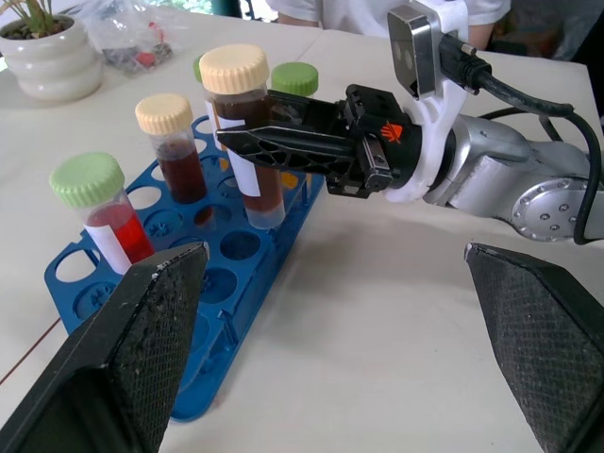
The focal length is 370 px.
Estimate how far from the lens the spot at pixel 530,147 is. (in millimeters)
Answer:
About 227 mm
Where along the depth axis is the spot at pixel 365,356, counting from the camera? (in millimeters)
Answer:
About 246 mm
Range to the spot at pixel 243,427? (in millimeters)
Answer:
About 218 mm
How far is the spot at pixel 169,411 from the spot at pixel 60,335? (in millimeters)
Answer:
About 233 mm
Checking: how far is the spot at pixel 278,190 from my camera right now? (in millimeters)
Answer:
About 249 mm
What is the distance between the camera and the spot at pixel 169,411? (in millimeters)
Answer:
About 76 mm
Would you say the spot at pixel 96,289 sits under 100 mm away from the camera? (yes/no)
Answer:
No
